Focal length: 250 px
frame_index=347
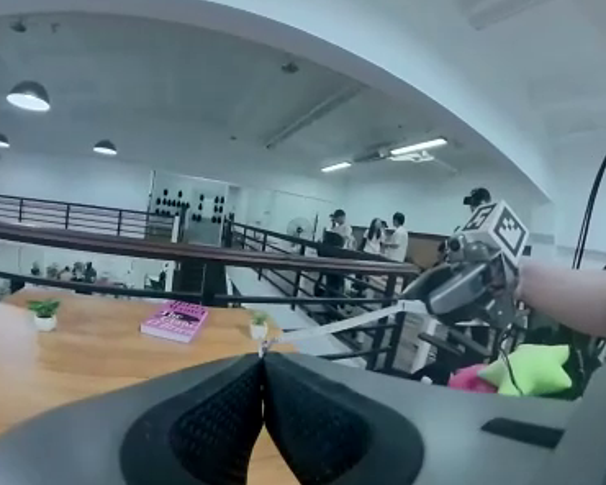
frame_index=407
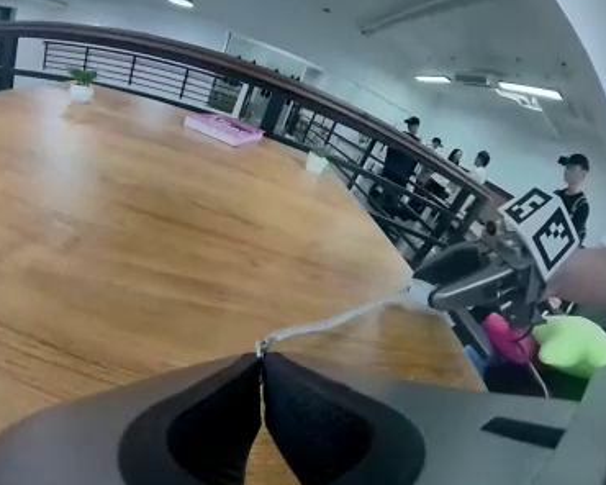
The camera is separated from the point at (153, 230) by 21 centimetres.
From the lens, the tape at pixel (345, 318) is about 24 centimetres away.
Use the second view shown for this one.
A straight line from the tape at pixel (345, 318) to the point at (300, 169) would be 50 centimetres long.
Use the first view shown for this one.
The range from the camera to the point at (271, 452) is 36 centimetres.
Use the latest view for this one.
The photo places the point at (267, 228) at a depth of 32 centimetres.
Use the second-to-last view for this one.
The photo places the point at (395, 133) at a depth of 488 centimetres.
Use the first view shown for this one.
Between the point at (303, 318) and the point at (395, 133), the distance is 419 centimetres.
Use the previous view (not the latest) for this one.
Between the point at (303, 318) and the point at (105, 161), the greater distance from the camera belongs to the point at (105, 161).
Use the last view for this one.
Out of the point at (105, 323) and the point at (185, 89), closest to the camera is the point at (105, 323).
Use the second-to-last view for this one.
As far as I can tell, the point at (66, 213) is 436 centimetres from the camera.
